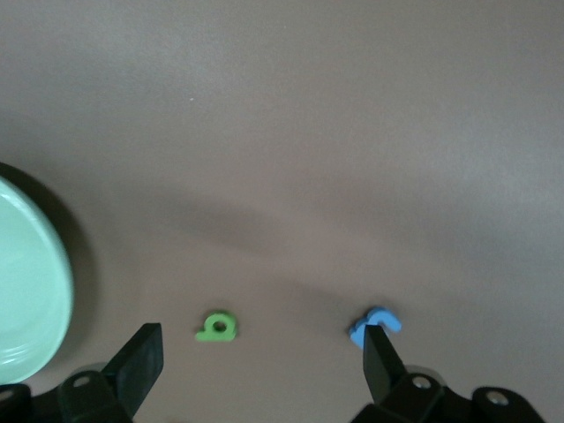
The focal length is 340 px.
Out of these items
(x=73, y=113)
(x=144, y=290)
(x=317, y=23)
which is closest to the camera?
(x=317, y=23)

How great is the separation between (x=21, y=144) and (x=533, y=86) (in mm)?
370

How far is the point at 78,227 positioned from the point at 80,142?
0.221ft

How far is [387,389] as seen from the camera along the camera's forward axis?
113 mm

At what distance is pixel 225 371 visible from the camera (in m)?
0.29

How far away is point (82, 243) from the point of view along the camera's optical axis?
0.28 m

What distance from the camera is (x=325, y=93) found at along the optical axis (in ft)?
0.78

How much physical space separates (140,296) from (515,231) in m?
0.30

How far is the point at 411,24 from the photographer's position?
0.22 meters

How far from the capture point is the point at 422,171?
0.24 m

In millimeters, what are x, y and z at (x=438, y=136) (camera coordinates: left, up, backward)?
(-109, 52, -238)

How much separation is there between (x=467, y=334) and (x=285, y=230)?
0.550 feet

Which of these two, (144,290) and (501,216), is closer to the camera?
(501,216)

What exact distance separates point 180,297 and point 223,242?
2.41 inches

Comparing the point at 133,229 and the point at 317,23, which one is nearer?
the point at 317,23

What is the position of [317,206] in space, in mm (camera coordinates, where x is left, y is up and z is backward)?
(-26, 4, -255)

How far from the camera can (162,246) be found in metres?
0.27

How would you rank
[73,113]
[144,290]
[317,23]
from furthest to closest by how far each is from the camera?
[144,290] → [73,113] → [317,23]

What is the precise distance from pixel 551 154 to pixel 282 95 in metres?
0.19

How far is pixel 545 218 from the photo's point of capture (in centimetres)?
24.4

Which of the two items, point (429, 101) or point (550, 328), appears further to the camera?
point (550, 328)

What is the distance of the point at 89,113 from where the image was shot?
253 millimetres

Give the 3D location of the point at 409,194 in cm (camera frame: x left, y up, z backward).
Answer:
(-9.3, 1.2, -24.8)
